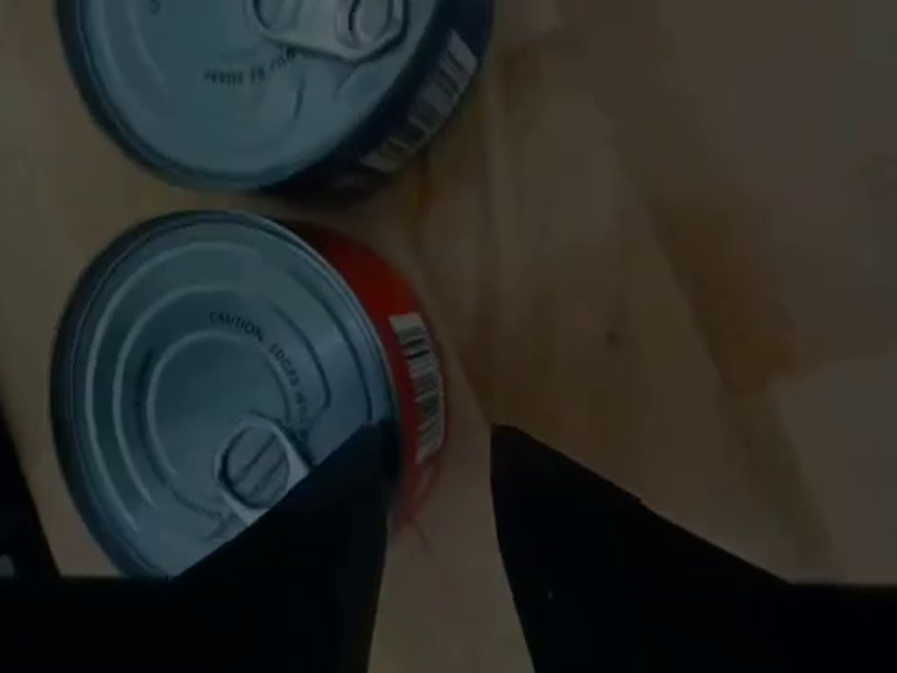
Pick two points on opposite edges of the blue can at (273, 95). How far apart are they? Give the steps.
Actual size ≈ 7.4 cm
Edges: (83, 95), (460, 95)
Size in pixels = 460 − 83 = 377 px
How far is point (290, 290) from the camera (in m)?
0.111
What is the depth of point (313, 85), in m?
0.103
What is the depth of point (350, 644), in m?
0.064
